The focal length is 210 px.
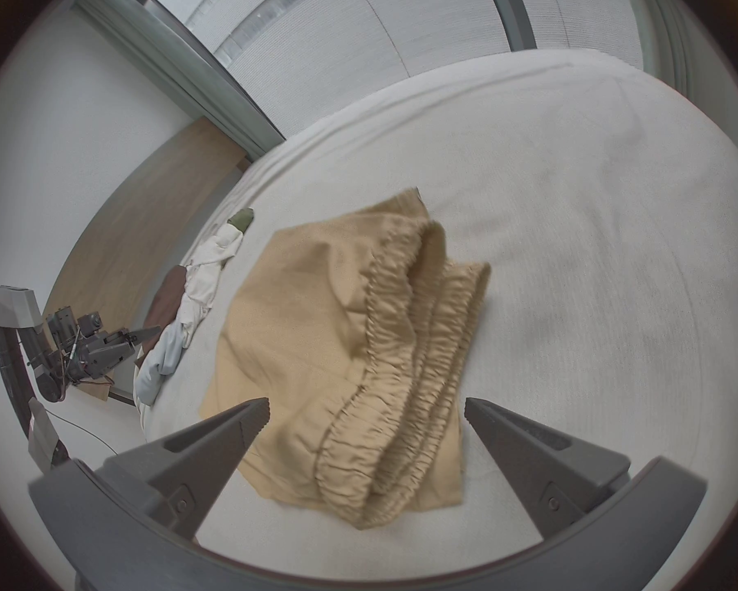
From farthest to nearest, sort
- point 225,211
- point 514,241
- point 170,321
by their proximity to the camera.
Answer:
point 225,211
point 170,321
point 514,241

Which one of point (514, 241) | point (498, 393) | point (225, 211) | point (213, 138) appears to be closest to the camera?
point (498, 393)

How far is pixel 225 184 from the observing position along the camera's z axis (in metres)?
1.00

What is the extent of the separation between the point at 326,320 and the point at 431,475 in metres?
0.12

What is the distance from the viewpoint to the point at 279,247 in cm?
21.7

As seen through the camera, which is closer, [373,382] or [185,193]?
[373,382]

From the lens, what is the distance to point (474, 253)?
0.14 meters

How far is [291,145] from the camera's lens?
78.2 cm

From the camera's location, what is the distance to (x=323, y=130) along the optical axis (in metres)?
0.63

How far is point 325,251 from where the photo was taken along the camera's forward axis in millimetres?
169

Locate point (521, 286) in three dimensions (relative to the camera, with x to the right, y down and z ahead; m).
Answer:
(0.095, -0.005, 0.115)

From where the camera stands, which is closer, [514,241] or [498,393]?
[498,393]

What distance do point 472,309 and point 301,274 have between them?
13.7cm

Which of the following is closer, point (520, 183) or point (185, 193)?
point (520, 183)

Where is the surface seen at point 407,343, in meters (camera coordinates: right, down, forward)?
(0.020, 0.025, 0.107)

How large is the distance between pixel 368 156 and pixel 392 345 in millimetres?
326

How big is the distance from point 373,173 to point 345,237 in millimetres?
168

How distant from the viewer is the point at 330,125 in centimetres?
62.9

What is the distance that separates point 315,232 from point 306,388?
0.438ft

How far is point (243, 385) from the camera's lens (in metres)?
0.15

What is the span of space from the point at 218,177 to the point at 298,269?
49.28 inches

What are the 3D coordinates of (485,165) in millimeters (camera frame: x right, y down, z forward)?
(120, -133, 179)

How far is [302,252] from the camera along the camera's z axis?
18.1 cm
